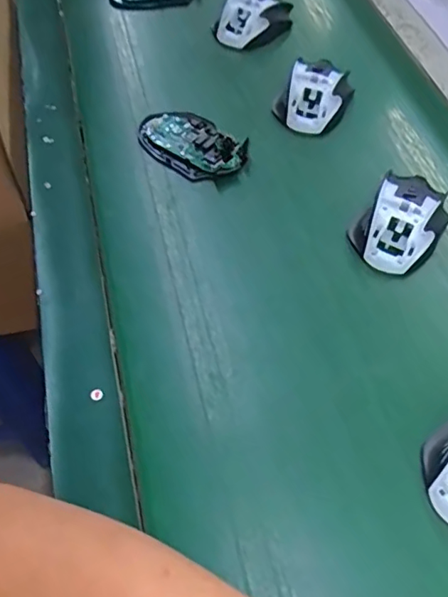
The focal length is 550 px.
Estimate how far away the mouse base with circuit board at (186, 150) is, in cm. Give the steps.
Edges: (141, 122), (241, 169)
Real size ≈ 10.9 cm
Apparent size = √((241 − 141)² + (169 − 122)²) = 110 px
Distance = focal length × real size / apparent size = 550 × 10.9 / 110 = 54.5 cm
